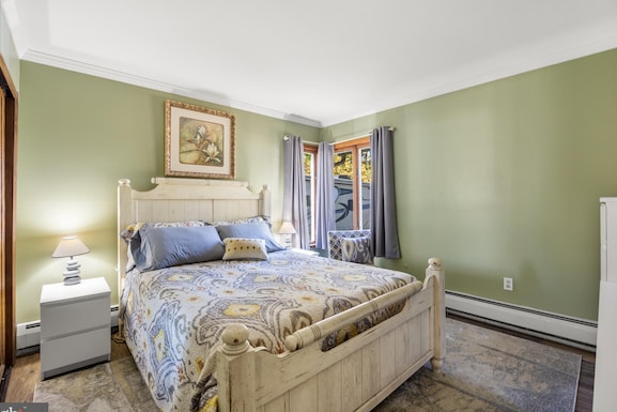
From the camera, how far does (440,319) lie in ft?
7.00

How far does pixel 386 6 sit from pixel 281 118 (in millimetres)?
2406

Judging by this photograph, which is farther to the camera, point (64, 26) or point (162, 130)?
point (162, 130)

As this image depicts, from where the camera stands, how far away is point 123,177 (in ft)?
9.74

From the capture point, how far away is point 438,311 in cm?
213

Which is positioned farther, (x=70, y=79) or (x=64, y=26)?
(x=70, y=79)

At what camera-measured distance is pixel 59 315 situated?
2.14 metres

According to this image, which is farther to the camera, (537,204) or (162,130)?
(162,130)

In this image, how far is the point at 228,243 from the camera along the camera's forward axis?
9.12 ft

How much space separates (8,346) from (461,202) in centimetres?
399

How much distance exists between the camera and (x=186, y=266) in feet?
8.11

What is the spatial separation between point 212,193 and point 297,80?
5.03 feet

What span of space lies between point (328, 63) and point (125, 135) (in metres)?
2.07

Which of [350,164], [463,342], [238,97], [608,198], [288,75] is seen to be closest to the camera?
[608,198]

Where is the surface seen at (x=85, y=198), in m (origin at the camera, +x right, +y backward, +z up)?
(-1.99, -2.77, 0.07)

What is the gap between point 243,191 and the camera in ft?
12.1

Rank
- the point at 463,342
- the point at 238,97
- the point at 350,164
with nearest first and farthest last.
the point at 463,342
the point at 238,97
the point at 350,164

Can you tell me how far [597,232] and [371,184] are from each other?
2.14m

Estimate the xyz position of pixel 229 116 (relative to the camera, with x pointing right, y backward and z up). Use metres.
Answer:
(-0.93, -3.59, 1.07)

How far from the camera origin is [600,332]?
1.18m

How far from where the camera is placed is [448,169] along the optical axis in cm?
321

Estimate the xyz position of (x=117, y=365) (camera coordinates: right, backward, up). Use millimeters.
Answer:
(-1404, -2301, -1169)

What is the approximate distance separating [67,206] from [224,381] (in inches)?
98.3
